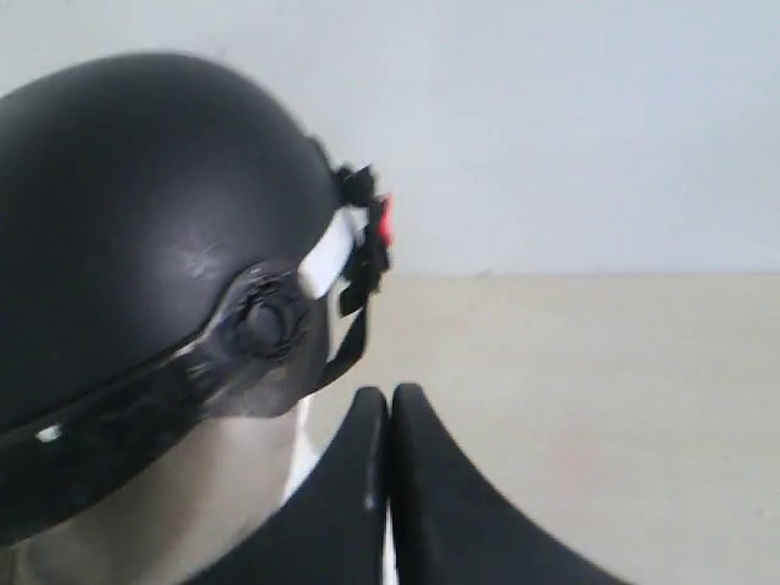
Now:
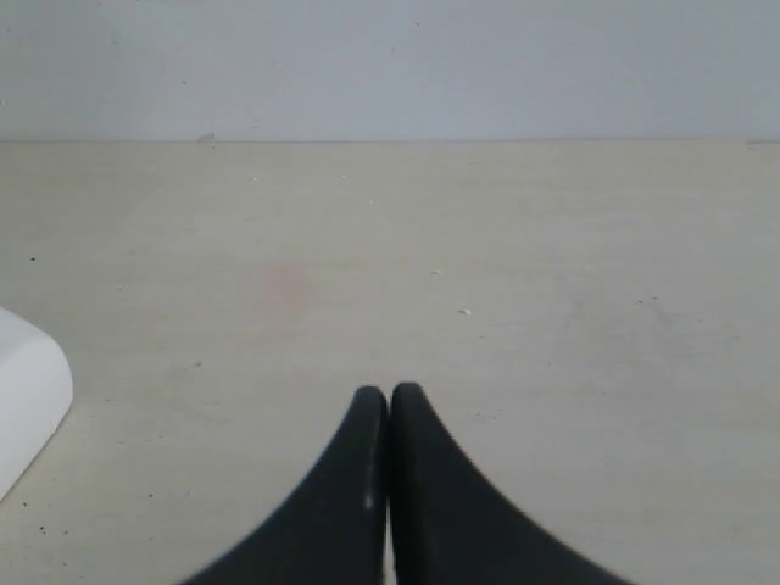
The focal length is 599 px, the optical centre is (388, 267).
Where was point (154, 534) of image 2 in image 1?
out of view
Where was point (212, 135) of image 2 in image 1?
[490, 274]
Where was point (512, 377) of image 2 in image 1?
out of view
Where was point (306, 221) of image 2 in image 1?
[589, 377]
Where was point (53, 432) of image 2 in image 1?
out of view
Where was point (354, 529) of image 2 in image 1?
on the gripper
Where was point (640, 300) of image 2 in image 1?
out of view
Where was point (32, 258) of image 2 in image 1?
hidden
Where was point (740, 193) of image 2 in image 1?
out of view
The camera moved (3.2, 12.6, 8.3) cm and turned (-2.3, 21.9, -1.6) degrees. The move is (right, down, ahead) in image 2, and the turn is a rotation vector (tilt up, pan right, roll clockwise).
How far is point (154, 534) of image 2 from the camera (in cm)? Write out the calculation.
In image 1: out of view, so can't triangulate
Depth by eye ~ 29.4 cm
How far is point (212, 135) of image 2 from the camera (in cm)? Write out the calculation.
In image 1: (490, 274)
Lens distortion: small
Corrected for the turn = (490, 274) rotated by (2.3, -21.9, 1.6) degrees = (258, 249)
Shift in y = 249 - 135 = 114 px
Pixels from centre = 249 - 267 = -18 px
Depth = (focal length * move down - pixels from centre * move ahead) / shift = (599 * 12.6 - (-18) * 8.3) / 114 = (7547.4 - (-149.4)) / 114 = 7696.8 / 114 = 67.5 cm
